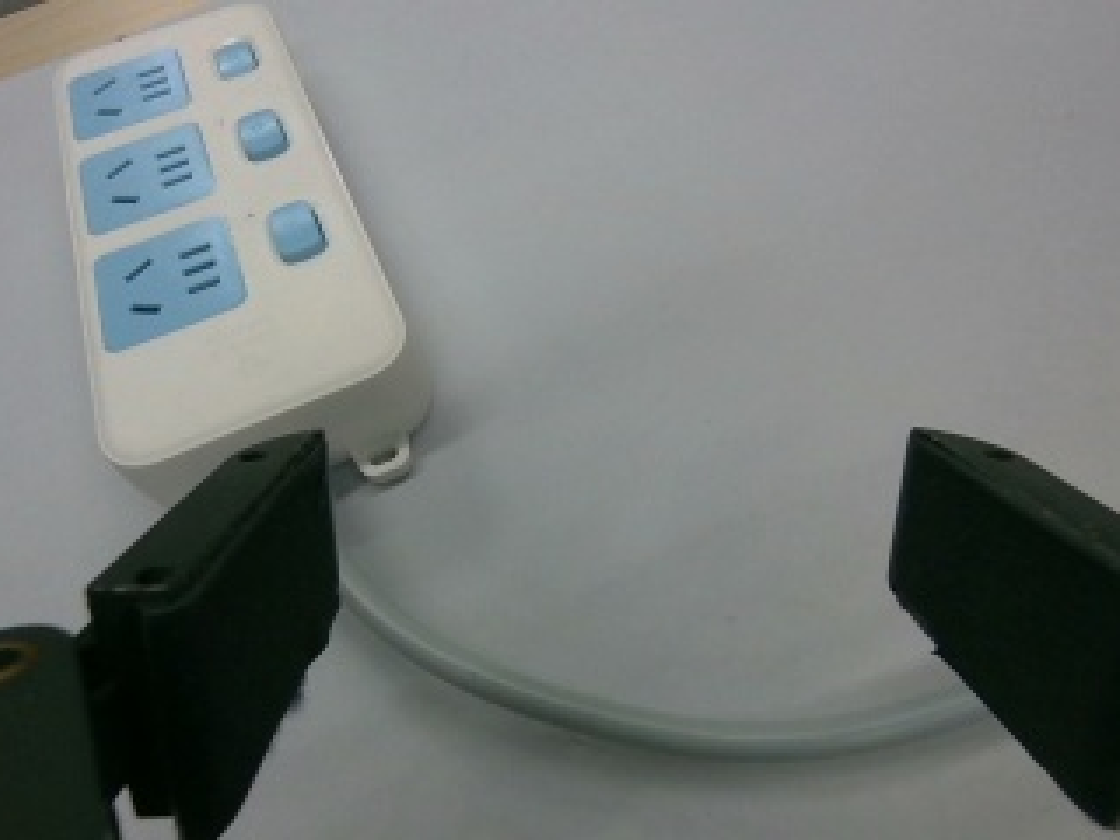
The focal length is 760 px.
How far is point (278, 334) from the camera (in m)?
0.172
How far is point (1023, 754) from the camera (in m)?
0.144
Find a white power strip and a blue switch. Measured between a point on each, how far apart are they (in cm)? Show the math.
White power strip: pixel (243, 327), depth ≈ 17.4 cm
Blue switch: pixel (302, 243), depth ≈ 18.3 cm
Difference in the image plane ≈ 2.4 cm
Depth difference = 18.3 − 17.4 = 0.9 cm
Total distance = √(difference in the image plane² + depth difference²) = √(2.4² + 0.9²) = 2.6 cm
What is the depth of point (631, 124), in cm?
24.7
